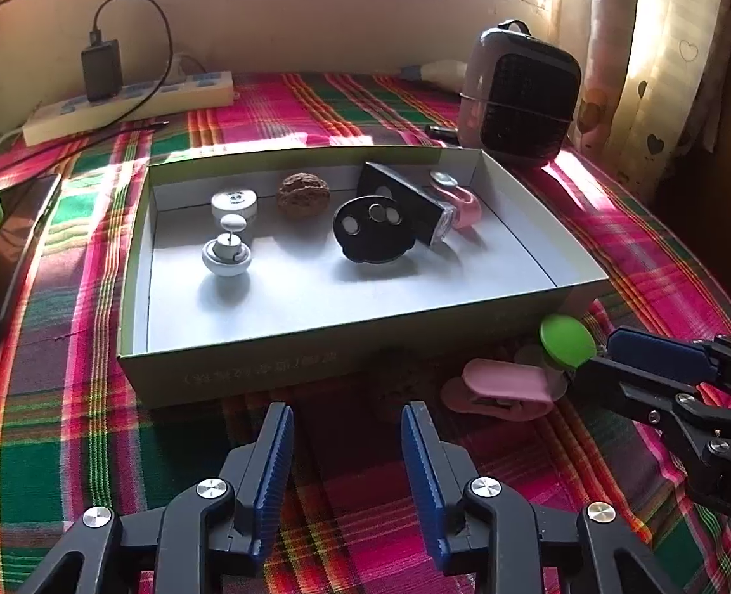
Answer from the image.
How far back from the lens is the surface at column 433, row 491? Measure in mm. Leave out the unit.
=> 77
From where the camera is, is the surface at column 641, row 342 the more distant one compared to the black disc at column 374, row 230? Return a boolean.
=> False
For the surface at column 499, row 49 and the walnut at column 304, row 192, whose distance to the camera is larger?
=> surface at column 499, row 49
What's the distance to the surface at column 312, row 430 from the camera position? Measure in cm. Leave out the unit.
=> 14.8
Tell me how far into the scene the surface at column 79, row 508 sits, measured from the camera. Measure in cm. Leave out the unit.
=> 10.3
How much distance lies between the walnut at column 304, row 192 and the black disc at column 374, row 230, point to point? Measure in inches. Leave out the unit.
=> 1.9
